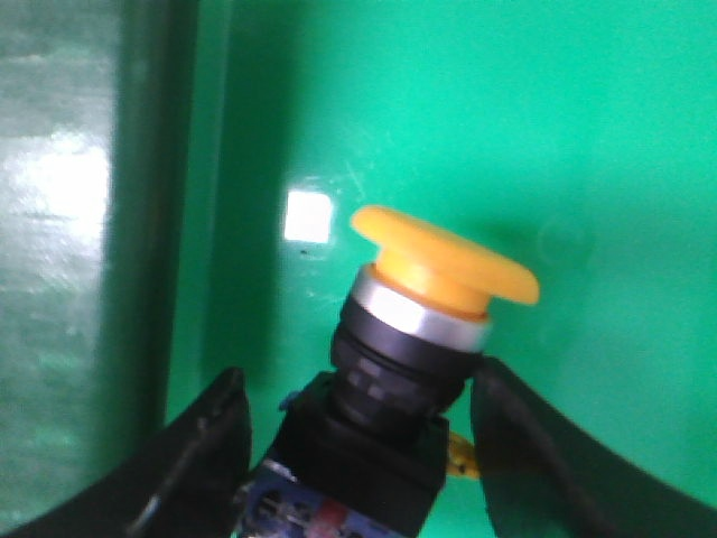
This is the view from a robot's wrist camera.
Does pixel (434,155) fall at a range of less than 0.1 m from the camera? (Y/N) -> N.
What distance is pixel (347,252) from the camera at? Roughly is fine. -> Somewhere near 0.18 m.
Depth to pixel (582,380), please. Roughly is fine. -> Roughly 0.18 m.
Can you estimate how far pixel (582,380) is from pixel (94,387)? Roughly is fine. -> Around 0.14 m, point to point.
